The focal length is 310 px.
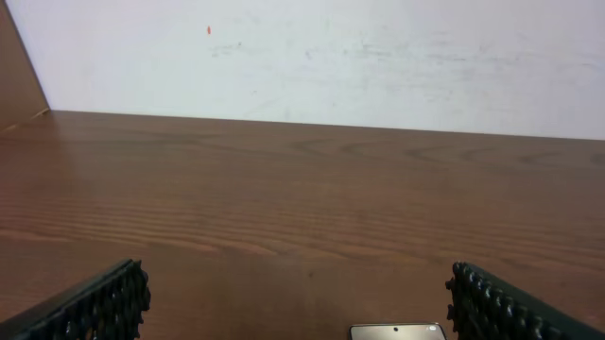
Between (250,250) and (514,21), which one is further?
(514,21)

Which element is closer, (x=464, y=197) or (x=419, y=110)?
(x=464, y=197)

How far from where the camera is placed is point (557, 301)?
0.283 metres

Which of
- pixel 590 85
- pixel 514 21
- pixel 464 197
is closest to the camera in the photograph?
pixel 464 197

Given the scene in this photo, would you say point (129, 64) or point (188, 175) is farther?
point (129, 64)

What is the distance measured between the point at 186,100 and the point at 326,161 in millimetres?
310

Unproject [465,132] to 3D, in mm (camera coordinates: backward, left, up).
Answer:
(-610, -320, 75)

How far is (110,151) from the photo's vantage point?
48.0cm

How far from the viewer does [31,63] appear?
561 mm

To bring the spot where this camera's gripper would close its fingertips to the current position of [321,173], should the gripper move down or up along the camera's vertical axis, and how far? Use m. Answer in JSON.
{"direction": "up", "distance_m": 0.029}

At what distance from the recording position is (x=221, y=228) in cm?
34.7

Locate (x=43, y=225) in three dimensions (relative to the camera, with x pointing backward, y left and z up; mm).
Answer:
(-337, 290, -61)

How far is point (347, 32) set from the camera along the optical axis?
529 mm

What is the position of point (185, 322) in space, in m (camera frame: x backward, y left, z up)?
(-0.251, 0.098, -0.125)

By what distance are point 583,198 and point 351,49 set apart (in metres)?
0.418

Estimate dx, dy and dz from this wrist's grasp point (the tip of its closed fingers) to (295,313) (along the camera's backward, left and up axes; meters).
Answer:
(-0.168, 0.007, -0.089)

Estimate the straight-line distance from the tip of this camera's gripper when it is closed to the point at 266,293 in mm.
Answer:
202

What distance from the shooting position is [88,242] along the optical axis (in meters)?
0.318

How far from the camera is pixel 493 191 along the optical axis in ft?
1.426

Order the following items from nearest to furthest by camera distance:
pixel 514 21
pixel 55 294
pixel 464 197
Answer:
1. pixel 55 294
2. pixel 464 197
3. pixel 514 21

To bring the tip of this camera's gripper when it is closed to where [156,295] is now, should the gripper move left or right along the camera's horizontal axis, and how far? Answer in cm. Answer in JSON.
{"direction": "left", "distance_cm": 13.1}

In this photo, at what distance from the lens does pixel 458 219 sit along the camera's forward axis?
378 mm

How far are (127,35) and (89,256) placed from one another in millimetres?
411

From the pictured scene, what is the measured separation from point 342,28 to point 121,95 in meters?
0.435

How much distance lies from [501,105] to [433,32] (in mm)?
205

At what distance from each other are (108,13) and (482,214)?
663mm

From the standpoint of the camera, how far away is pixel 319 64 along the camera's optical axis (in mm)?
555
